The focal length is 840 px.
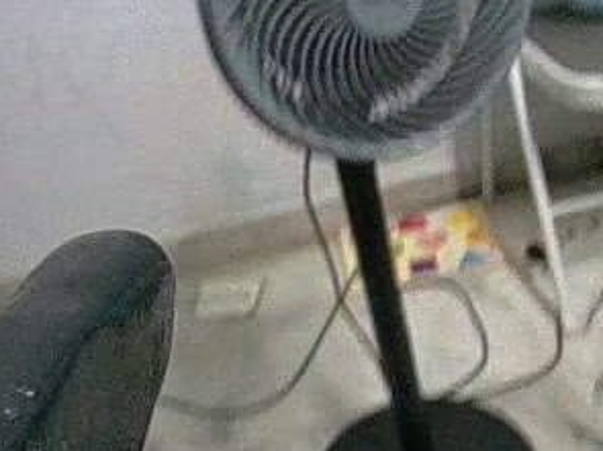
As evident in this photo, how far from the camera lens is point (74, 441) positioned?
0.07 metres

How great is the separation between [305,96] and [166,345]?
533 mm

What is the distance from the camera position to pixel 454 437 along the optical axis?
1.02 metres

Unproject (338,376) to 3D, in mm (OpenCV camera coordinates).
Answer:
(52, 216, 1179)

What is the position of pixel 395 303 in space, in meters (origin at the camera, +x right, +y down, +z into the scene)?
(0.096, 0.080, 0.847)

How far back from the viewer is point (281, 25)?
0.60 m

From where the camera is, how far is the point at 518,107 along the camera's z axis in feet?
3.80

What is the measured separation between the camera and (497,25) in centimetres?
64.6

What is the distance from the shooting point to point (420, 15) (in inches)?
24.29

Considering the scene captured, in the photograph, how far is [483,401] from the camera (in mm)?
1087

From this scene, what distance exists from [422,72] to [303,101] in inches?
3.85

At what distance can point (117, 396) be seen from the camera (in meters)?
0.08

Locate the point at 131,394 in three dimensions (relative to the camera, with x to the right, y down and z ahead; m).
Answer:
(-0.018, 0.018, 0.090)

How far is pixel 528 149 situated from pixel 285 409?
0.50m

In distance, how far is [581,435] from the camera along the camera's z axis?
1007mm

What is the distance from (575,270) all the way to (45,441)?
1.27 m
